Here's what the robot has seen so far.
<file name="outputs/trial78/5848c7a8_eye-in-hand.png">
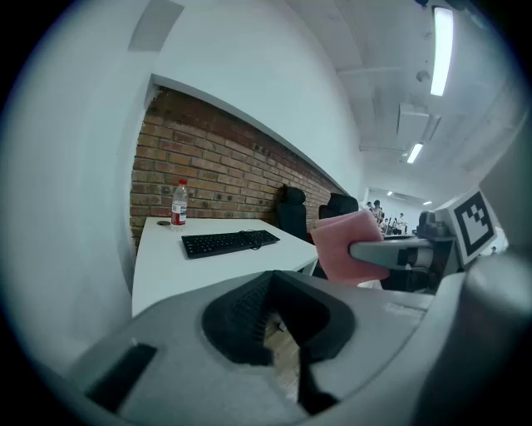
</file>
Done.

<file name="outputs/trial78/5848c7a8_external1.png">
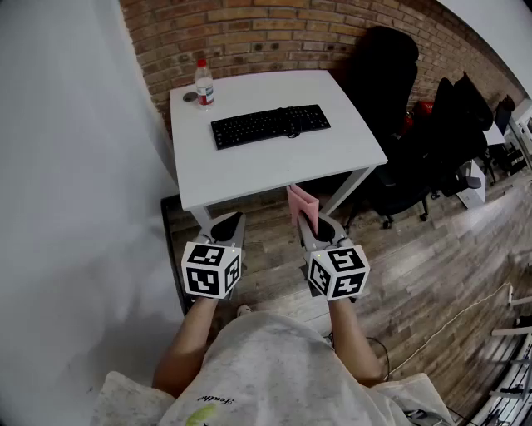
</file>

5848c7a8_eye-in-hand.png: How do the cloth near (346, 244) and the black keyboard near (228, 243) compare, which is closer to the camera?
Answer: cloth
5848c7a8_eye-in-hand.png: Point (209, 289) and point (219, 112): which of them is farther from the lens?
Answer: point (219, 112)
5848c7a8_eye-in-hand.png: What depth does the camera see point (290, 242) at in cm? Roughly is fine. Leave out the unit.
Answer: 71
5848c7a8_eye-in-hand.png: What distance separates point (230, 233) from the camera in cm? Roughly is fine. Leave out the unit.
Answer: 56
